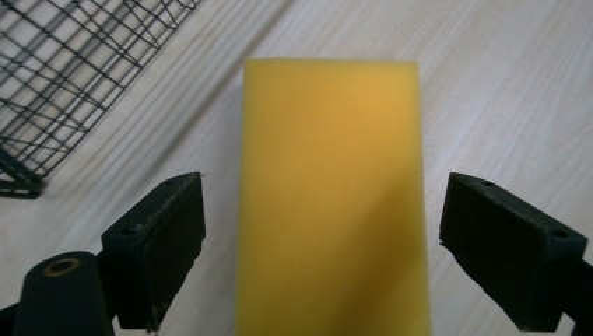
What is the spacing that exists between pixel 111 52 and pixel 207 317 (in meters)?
0.135

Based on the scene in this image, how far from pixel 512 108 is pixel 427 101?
0.140 feet

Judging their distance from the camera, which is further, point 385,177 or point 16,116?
point 16,116

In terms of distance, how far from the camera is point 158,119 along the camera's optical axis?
14.5cm

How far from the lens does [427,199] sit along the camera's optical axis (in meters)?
0.143

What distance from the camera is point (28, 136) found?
0.142m

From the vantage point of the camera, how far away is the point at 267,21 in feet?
0.498

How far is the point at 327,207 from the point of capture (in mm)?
111

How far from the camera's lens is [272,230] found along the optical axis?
0.360ft

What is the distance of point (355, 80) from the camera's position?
0.386 ft

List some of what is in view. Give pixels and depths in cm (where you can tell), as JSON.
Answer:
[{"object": "sponge", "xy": [333, 140], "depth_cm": 11.4}, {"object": "black wire basket", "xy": [63, 77]}]

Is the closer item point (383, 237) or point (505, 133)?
point (383, 237)

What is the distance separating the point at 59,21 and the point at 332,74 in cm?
13.9

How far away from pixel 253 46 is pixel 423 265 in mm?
123

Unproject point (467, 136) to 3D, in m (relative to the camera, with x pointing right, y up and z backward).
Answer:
(0.083, 0.015, -0.146)

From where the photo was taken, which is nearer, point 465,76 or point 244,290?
point 244,290

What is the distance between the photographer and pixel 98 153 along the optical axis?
143mm

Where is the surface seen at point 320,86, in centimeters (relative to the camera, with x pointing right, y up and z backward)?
(0.9, 3.2, -11.7)
